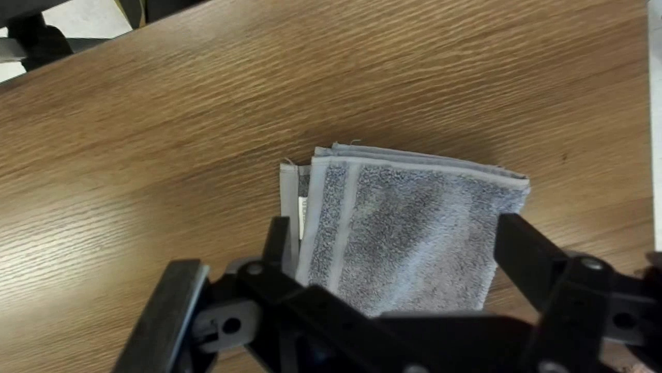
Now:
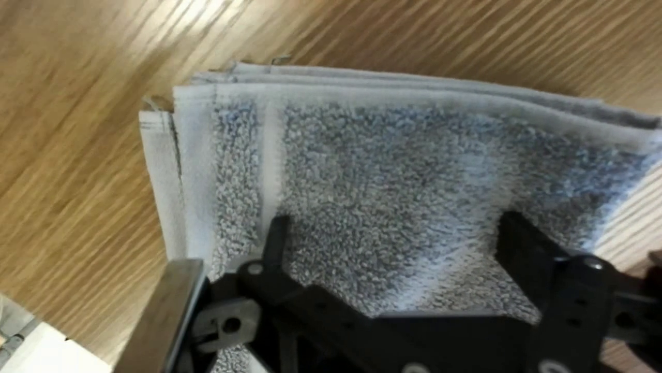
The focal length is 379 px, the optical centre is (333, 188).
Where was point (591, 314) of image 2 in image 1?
on the gripper
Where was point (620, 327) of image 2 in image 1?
on the gripper
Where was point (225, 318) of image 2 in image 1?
on the gripper
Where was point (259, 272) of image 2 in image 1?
on the gripper
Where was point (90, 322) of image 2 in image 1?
out of view
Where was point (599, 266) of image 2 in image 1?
on the gripper
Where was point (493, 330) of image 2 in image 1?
on the gripper
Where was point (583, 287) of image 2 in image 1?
on the gripper
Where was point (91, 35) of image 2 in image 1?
[4, 149]
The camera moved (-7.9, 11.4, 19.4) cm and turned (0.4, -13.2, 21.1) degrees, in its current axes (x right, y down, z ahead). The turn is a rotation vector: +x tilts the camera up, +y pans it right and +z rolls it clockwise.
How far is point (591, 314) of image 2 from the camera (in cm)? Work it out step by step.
In image 1: it moves with the camera, so can't triangulate
Depth by eye ≈ 8.7 cm
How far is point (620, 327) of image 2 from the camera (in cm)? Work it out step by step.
In image 1: it moves with the camera, so can't triangulate
Depth by eye ≈ 11.4 cm
